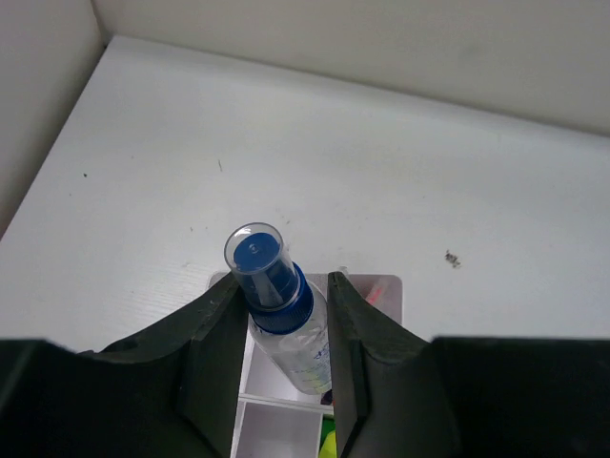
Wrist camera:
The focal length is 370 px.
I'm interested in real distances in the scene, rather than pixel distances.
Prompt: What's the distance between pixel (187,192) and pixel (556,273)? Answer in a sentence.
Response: A string stretched from pixel (187,192) to pixel (556,273) would measure 44.9 cm.

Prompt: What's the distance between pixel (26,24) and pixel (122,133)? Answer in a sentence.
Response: A string stretched from pixel (26,24) to pixel (122,133) would measure 13.9 cm.

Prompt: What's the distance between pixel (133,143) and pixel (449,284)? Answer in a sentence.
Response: A string stretched from pixel (133,143) to pixel (449,284) would measure 40.6 cm.

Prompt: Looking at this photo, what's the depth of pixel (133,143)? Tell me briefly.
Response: The distance between the lens and pixel (133,143) is 44.8 cm.

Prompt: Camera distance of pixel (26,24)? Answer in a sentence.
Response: Seen from the camera, pixel (26,24) lies at a depth of 39.6 cm.

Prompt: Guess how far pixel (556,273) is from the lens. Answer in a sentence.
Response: The estimated depth of pixel (556,273) from the camera is 44.5 cm.

